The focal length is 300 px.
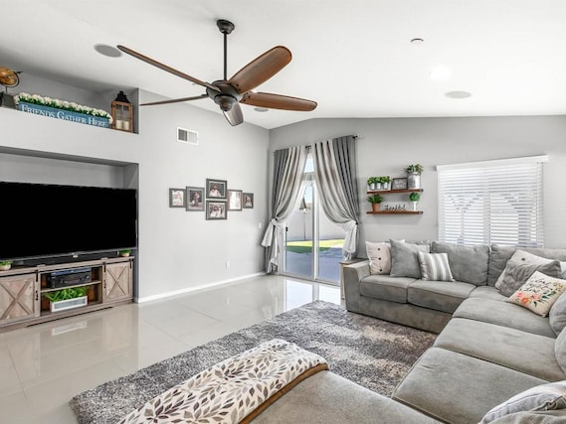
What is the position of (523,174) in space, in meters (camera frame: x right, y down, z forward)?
(3.16, -0.50, 3.88)

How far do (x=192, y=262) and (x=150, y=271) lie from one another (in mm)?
708

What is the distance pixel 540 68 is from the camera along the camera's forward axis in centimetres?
259

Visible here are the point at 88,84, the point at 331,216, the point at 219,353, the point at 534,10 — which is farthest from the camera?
the point at 331,216

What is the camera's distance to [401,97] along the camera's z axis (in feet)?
12.6

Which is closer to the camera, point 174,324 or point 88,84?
point 174,324

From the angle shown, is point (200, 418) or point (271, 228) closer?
point (200, 418)

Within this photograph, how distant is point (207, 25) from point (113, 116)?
2507 millimetres

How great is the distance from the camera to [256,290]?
5.28 meters

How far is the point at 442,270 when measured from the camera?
3.63 m

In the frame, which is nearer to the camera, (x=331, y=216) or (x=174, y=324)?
(x=174, y=324)

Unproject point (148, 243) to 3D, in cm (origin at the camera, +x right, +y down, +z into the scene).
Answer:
(-204, 49, 474)

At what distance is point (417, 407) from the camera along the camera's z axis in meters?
1.40

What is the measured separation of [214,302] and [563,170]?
16.3ft

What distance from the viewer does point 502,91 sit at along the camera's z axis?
321cm

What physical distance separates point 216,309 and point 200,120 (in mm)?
3158

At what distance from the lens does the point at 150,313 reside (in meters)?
4.16

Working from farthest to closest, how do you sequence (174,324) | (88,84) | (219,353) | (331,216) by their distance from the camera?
(331,216) → (88,84) → (174,324) → (219,353)

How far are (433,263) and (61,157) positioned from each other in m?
5.01

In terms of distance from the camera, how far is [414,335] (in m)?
3.26

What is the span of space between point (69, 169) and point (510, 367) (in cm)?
533

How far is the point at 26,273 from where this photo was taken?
3.74 meters

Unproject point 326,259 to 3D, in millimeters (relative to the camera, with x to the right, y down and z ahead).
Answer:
(867, 941, 5971)
